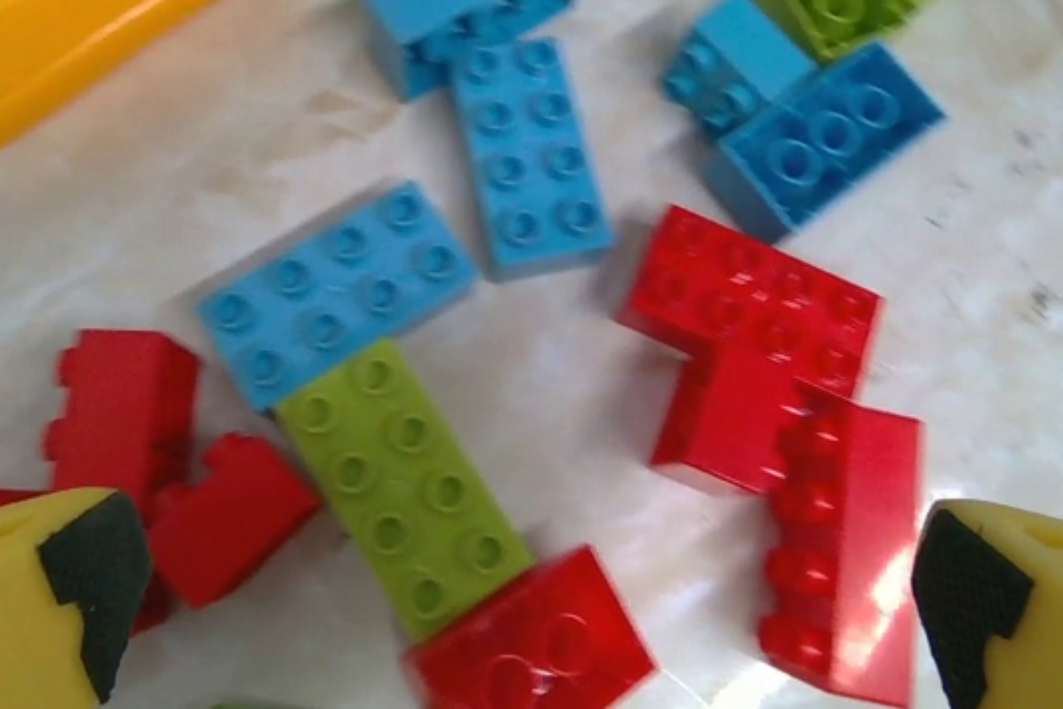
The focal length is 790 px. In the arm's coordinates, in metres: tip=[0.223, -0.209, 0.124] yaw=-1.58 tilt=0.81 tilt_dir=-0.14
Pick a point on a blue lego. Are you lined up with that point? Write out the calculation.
Blue lego: at (389, 265)
Where the gripper would land if lowered vertically: (470, 534)
Error right in the picture ≈ -0.023 m
Error up in the picture ≈ 0.064 m
Picture right, in the arm's axes = (cos(yaw), sin(yaw)) = (cos(-1.58), sin(-1.58)) = (-0.009, -1.000)
Picture up, in the arm's axes = (-sin(yaw), cos(yaw)) = (1.000, -0.009)
Move = error right · picture right + error up · picture up = -0.023 · (-0.009, -1.000) + 0.064 · (1.000, -0.009) = (0.064, 0.022) m
Goal = tip + move = (0.223, -0.209) + (0.064, 0.022) = (0.287, -0.187) m
Distance to move = √(0.064² + 0.022²) = 0.068 m
Lined up (within 0.02 m)? 0.068 ≥ 0.02, so no
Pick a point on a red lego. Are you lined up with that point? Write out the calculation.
Red lego: at (217, 529)
Where the gripper would land if lowered vertically: (470, 534)
Error right in the picture ≈ -0.054 m
Error up in the picture ≈ 0.001 m
Picture right, in the arm's axes = (cos(yaw), sin(yaw)) = (cos(-1.58), sin(-1.58)) = (-0.009, -1.000)
Picture up, in the arm's axes = (-sin(yaw), cos(yaw)) = (1.000, -0.009)
Move = error right · picture right + error up · picture up = -0.054 · (-0.009, -1.000) + 0.001 · (1.000, -0.009) = (0.001, 0.054) m
Goal = tip + move = (0.223, -0.209) + (0.001, 0.054) = (0.224, -0.155) m
Distance to move = √(0.001² + 0.054²) = 0.054 m
Lined up (within 0.02 m)? 0.054 ≥ 0.02, so no
